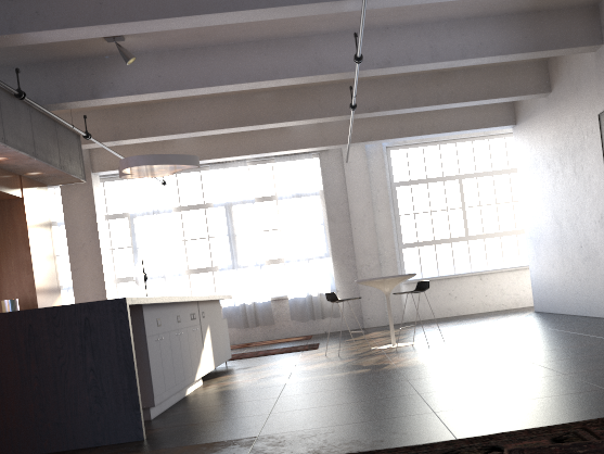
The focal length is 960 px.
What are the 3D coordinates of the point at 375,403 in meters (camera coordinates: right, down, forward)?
(0.52, 1.25, 6.75)

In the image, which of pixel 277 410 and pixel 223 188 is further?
pixel 223 188

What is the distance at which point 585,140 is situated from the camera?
13.1 metres

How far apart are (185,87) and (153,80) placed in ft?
1.29

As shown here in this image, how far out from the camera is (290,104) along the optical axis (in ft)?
48.7

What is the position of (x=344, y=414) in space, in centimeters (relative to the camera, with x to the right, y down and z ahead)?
(28, 126, 639)

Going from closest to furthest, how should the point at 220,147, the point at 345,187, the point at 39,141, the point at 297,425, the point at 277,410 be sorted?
1. the point at 297,425
2. the point at 277,410
3. the point at 39,141
4. the point at 220,147
5. the point at 345,187

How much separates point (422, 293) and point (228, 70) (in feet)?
31.5

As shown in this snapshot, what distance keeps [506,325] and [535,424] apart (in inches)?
378

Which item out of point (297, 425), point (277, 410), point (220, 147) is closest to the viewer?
point (297, 425)

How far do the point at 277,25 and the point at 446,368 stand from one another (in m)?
4.83

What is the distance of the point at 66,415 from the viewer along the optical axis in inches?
257

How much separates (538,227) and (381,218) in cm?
442

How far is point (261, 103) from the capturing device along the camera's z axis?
1484cm

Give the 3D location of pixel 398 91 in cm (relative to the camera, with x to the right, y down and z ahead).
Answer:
(148, -206, 1479)

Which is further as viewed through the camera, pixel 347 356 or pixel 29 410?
pixel 347 356

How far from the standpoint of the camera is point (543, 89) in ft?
48.3

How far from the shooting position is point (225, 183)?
2045 cm

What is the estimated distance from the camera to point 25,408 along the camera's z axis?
6530mm

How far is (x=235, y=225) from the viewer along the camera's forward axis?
20.4 m

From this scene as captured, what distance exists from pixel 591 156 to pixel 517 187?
7682 millimetres

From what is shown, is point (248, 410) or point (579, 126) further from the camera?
point (579, 126)

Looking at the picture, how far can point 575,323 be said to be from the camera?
12.7 metres
